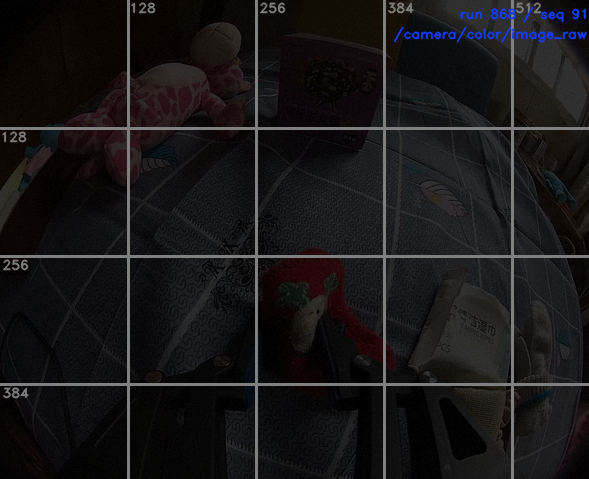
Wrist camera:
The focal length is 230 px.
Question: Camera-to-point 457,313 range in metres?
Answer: ~0.112 meters.

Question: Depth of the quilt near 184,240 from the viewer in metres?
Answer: ~0.137 meters.

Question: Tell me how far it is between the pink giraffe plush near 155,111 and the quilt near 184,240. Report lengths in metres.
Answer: ~0.140 meters.

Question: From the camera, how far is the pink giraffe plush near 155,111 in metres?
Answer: ~0.152 meters.

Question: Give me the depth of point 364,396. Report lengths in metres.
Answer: ~0.062 meters.

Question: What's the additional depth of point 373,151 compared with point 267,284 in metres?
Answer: ~0.125 meters.

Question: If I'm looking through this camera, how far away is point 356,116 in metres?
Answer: ~0.189 meters.

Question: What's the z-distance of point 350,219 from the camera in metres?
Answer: ~0.171 meters.

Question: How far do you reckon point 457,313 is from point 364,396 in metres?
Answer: ~0.098 meters.

